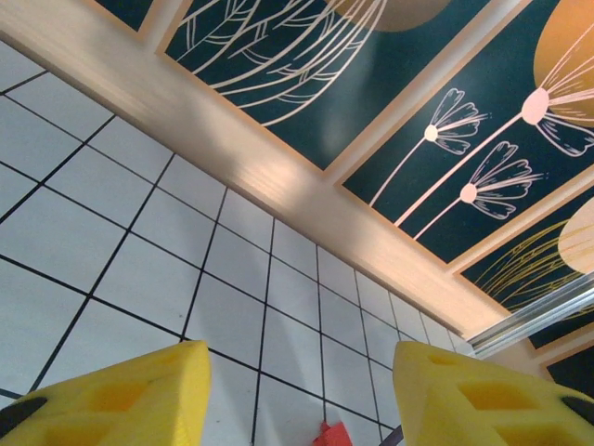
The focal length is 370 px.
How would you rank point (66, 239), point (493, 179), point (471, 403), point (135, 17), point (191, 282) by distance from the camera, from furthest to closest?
point (493, 179)
point (135, 17)
point (191, 282)
point (66, 239)
point (471, 403)

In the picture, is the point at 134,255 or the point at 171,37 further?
the point at 171,37

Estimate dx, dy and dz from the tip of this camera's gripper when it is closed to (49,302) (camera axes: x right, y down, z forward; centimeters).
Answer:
(-21.7, 3.4, 22.5)

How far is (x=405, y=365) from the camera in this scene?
8.6 centimetres

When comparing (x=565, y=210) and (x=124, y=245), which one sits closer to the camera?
(x=124, y=245)

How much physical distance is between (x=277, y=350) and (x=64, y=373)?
0.24m

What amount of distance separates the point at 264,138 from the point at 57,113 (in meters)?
0.29

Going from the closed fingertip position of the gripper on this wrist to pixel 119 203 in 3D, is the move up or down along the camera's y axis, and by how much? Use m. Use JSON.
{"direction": "up", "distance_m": 0.061}

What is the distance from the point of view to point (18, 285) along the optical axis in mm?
311

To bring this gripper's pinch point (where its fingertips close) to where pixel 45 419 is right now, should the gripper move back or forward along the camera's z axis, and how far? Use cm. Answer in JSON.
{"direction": "back", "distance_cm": 3.5}

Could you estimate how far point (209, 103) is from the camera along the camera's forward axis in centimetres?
56.7

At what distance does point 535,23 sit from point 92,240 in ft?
2.10

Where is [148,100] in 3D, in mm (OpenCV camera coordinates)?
(-225, -191, 562)

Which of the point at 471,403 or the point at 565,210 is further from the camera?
the point at 565,210

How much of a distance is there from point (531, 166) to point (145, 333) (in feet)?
2.17

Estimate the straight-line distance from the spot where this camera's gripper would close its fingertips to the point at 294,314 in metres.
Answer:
0.44

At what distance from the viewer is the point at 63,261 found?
1.150ft

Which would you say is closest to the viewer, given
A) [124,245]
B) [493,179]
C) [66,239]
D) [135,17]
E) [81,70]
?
[66,239]

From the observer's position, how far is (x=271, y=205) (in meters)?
0.67

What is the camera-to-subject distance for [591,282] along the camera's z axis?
2.569ft

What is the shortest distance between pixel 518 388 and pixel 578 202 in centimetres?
79.2

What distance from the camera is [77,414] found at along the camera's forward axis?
6.0cm

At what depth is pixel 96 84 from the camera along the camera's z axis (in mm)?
545

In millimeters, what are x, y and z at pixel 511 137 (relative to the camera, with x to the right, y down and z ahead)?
(361, -145, 608)

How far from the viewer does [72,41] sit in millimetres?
512

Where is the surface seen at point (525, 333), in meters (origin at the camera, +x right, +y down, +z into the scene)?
(0.538, 0.252, 0.849)

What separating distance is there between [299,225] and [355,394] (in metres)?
0.31
